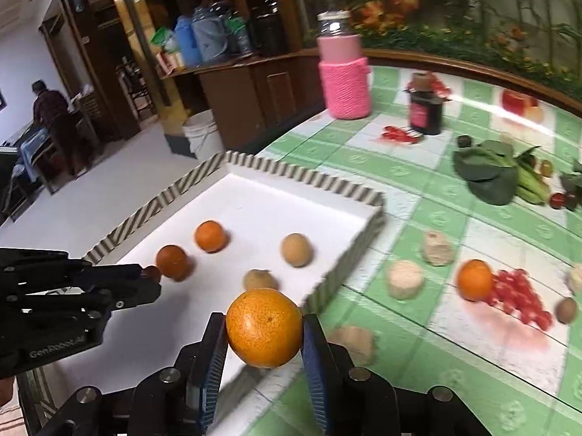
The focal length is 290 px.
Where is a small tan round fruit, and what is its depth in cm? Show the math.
Location: (296, 250)
Endpoints: (288, 235), (304, 265)
Span in pixels = sqrt((304 - 288)^2 + (265 - 235)^2) = 34 px
Real span: about 2.8 cm
Distance from the camera = focal length * real span / span in pixels = 290 * 2.8 / 34 = 23.9 cm
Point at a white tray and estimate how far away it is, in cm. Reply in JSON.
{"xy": [263, 200], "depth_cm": 31.6}
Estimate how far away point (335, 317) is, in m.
0.20
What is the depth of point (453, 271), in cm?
19.9
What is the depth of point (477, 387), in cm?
13.3
